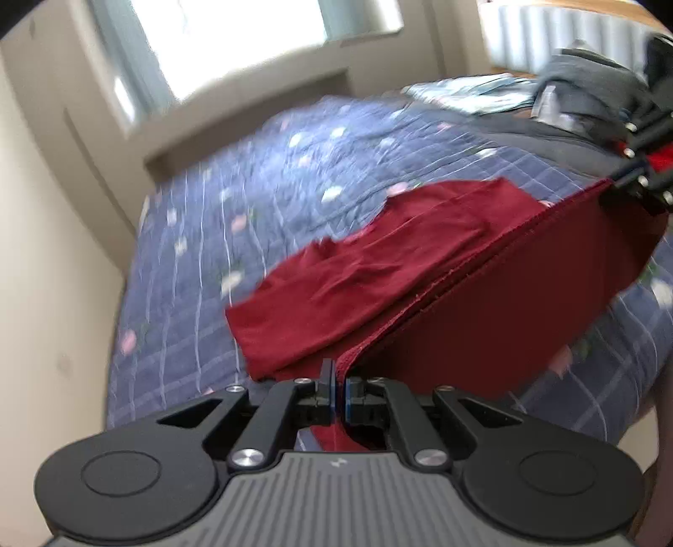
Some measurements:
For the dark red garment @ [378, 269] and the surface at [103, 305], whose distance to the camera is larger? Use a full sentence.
When the dark red garment @ [378, 269] and the surface at [103, 305] are compared by camera distance, the farther is the surface at [103, 305].
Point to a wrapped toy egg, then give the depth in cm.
I can't spot any wrapped toy egg.
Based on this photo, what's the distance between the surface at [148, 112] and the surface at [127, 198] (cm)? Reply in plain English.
Straight-line distance, the surface at [148, 112] to the surface at [127, 198]: 67.4 cm.
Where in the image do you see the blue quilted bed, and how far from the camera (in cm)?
[236, 197], 80.2 cm
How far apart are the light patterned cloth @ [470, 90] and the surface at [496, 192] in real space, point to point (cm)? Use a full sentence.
The 3D distance between the light patterned cloth @ [470, 90] and the surface at [496, 192] comes to 94.1 cm.
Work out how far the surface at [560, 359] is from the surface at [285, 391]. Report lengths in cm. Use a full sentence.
A string stretched from the surface at [560, 359] to the surface at [285, 391] would measure 29.6 cm.
